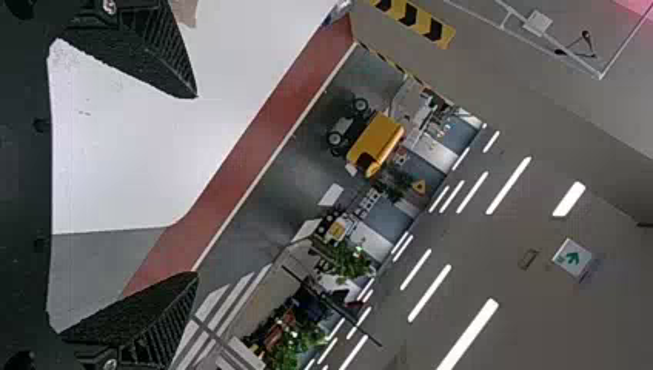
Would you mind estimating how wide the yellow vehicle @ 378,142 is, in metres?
~0.42 meters

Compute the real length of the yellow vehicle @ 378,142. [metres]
~0.72 meters

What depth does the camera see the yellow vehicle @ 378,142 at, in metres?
~4.08 meters

